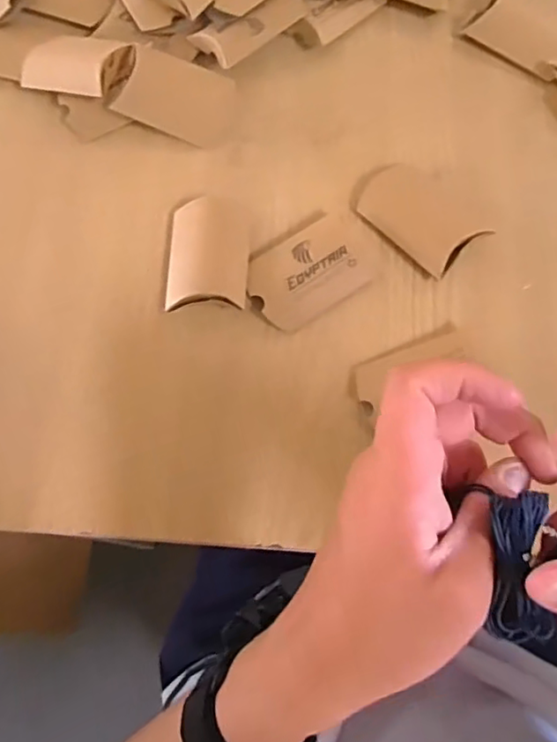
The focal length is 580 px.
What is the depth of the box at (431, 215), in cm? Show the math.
Edge pixels: (373, 172), (462, 248)
Physical size ≈ 8.4 cm
Size in the image = √((462 - 373)² + (248 - 172)²) = 117 px
Distance = focal length × physical size / size in the image = 580 × 8.4 / 117 = 41.6 cm
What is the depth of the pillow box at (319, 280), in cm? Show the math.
Edge pixels: (261, 313), (366, 245)
Physical size ≈ 8.6 cm
Size in the image = √((366 - 261)² + (313 - 245)²) = 125 px
Distance = focal length × physical size / size in the image = 580 × 8.6 / 125 = 39.9 cm
